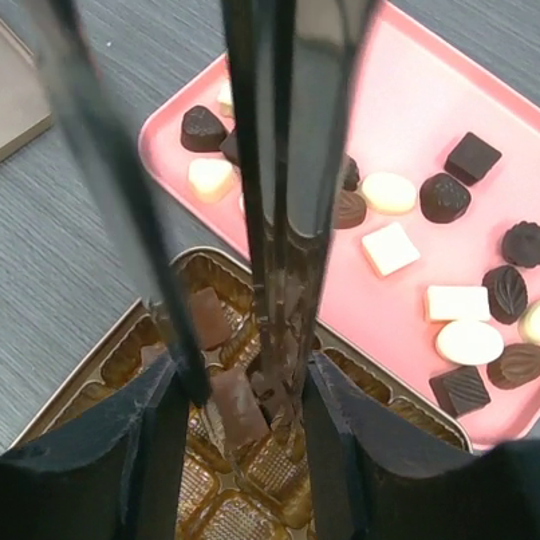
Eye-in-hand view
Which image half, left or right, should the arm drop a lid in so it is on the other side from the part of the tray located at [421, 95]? left
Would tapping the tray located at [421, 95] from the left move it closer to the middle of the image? no
